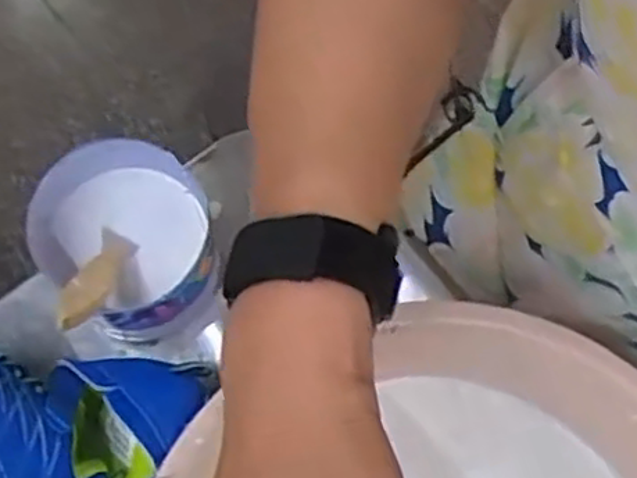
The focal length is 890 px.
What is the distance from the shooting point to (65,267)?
0.522m

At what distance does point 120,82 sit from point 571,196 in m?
1.171

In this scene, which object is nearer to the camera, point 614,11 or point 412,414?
point 614,11

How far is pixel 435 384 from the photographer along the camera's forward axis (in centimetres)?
52.6

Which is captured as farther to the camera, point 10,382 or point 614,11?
point 10,382

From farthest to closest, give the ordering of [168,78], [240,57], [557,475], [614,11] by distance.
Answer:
[168,78]
[240,57]
[557,475]
[614,11]

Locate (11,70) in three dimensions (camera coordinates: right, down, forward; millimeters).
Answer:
(-522, -287, 1499)

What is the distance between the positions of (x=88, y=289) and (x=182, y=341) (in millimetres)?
105

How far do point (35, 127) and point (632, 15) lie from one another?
133.7 cm

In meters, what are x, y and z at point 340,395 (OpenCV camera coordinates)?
(0.007, 0.047, 0.264)

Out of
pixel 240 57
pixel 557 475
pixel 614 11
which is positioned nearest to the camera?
pixel 614 11

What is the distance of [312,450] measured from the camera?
253mm

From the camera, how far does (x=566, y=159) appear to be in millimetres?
452

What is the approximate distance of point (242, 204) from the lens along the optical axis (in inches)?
24.59

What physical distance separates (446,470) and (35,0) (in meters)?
1.332

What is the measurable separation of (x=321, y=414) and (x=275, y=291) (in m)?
0.041

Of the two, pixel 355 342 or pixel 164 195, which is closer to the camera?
pixel 355 342

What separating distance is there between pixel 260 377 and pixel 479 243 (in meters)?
0.347

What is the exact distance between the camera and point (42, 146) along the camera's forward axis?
1456mm

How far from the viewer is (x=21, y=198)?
4.755 ft

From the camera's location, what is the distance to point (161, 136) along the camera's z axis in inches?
57.54

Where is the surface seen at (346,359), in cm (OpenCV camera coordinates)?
(0.8, 3.7, 27.1)

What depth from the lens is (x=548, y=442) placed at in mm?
522
